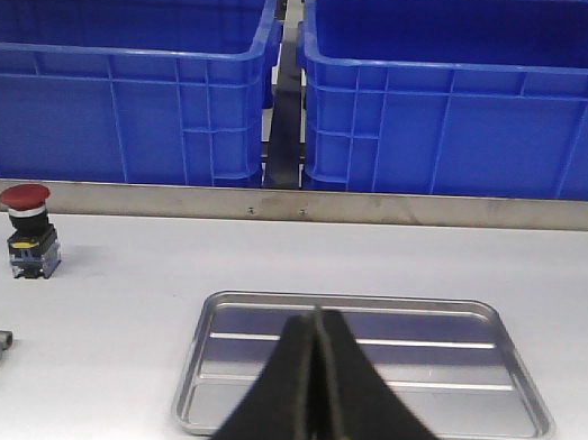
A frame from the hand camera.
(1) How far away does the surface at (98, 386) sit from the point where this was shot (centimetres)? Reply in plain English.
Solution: From the lens, the surface at (98, 386) is about 37.8 centimetres away.
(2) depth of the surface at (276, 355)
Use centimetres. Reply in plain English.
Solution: The camera is separated from the surface at (276, 355) by 9.6 centimetres.
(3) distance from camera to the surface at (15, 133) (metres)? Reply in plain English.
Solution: From the viewpoint of this photo, the surface at (15, 133) is 0.578 metres away.
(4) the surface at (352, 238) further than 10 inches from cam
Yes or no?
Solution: yes
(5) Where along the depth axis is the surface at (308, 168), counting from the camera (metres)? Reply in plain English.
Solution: From the lens, the surface at (308, 168) is about 0.616 metres away.
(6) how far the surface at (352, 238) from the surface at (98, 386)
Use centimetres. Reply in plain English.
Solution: Going straight from the surface at (352, 238) to the surface at (98, 386) covers 28.9 centimetres.
